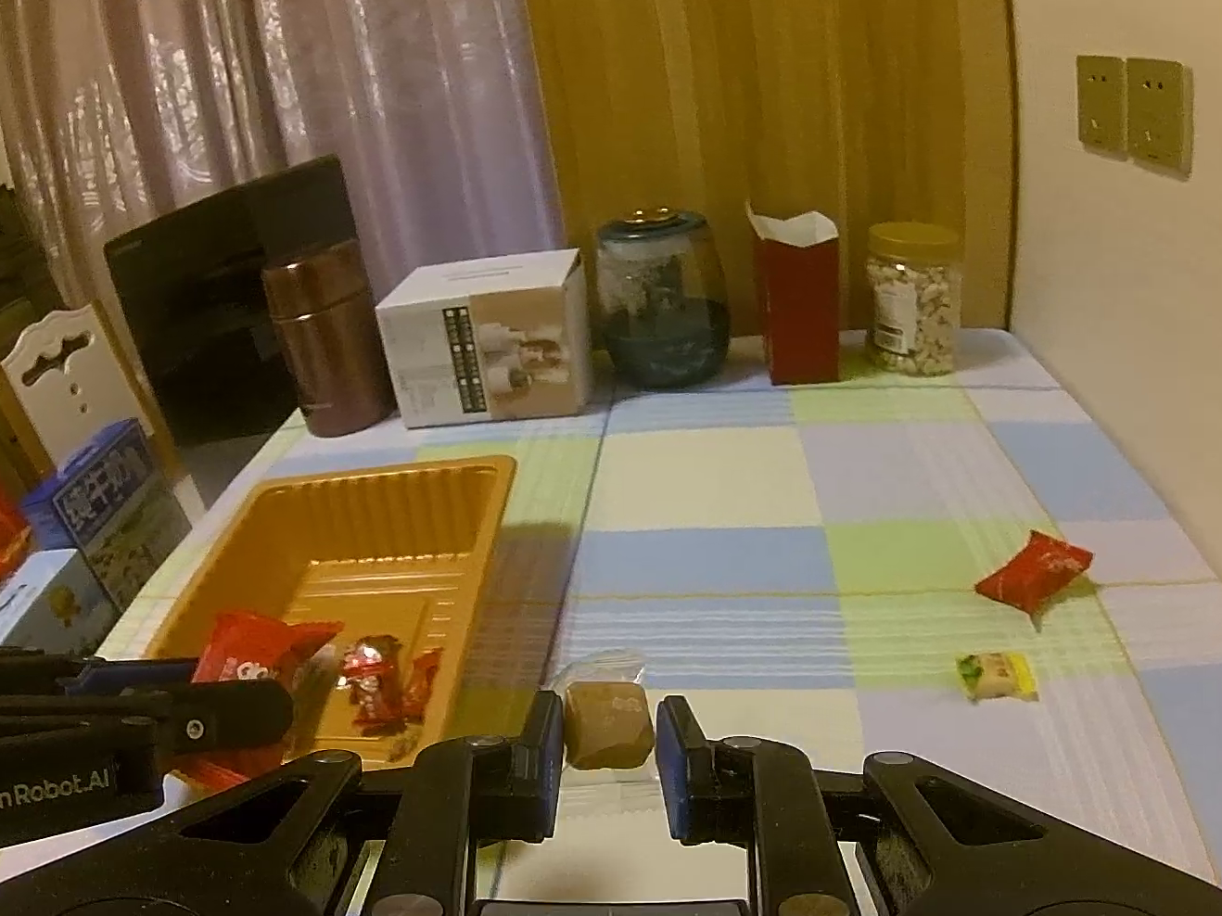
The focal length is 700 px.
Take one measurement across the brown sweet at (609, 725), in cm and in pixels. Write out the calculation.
Actual size ≈ 1.7 cm
Opposite edges: (609, 682), (609, 768)
Size in pixels = 768 - 682 = 86 px
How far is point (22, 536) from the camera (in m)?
0.88
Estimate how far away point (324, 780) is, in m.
0.08
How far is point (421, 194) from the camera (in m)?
1.45
